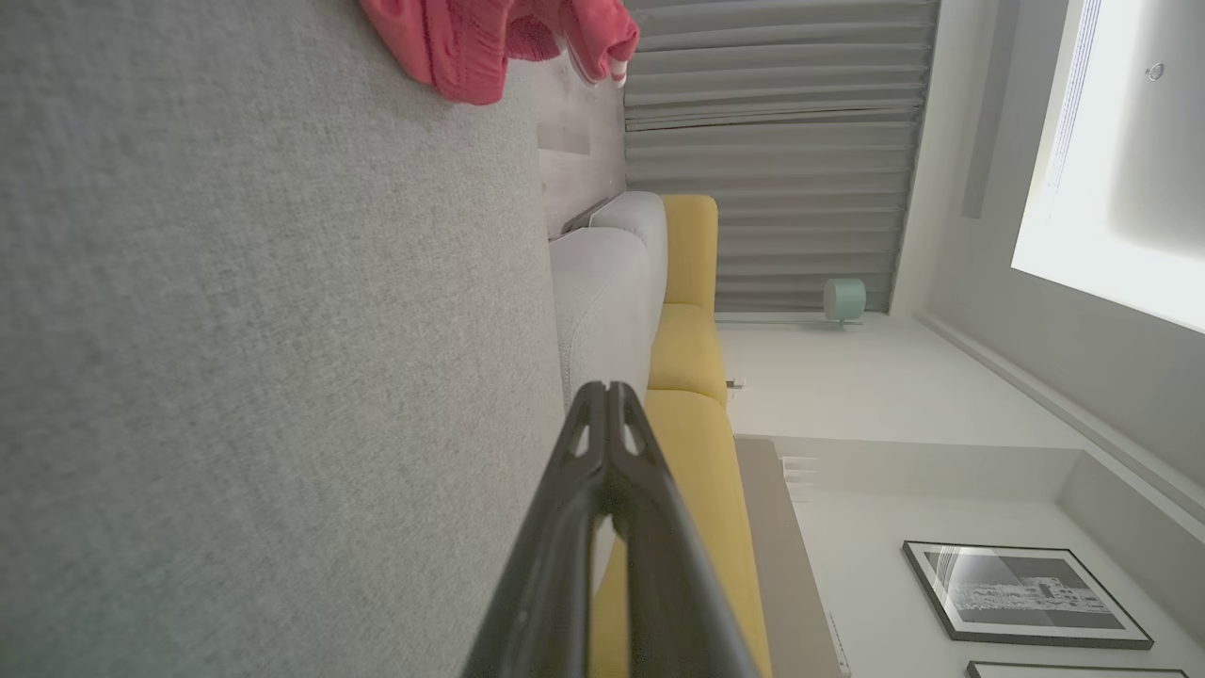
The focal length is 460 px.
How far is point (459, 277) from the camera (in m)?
0.229
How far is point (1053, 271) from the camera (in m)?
2.123
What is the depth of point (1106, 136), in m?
1.865
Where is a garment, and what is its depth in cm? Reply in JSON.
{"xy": [454, 39], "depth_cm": 16.2}
